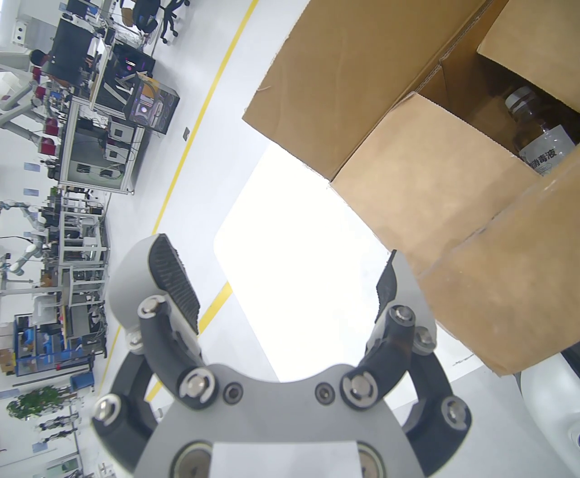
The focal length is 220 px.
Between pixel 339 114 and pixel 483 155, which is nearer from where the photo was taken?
pixel 483 155

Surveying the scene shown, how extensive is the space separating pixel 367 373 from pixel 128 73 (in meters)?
4.220

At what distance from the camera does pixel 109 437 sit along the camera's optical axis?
0.206ft

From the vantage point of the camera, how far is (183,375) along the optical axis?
6.7 centimetres

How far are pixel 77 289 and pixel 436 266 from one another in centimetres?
549.9

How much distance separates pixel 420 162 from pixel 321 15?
15.2 centimetres

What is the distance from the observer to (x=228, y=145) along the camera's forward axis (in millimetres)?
1676

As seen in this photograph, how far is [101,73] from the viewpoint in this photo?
1951 mm

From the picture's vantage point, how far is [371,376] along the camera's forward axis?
0.211 feet

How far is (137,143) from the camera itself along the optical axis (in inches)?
105.97

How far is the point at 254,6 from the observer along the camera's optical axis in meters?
1.564

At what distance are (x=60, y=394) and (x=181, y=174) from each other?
20.679 feet

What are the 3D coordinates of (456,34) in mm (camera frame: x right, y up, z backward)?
(166, 197, -182)

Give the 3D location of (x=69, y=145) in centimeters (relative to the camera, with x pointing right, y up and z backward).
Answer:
(-250.5, 111.3, -236.4)

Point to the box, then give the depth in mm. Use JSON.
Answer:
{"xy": [435, 203], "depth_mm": 188}

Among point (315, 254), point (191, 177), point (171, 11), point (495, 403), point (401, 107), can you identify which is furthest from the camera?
point (171, 11)

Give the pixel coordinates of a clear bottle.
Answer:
[539, 136]

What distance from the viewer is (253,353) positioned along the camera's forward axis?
1.408 metres

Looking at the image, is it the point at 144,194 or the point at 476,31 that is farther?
the point at 144,194
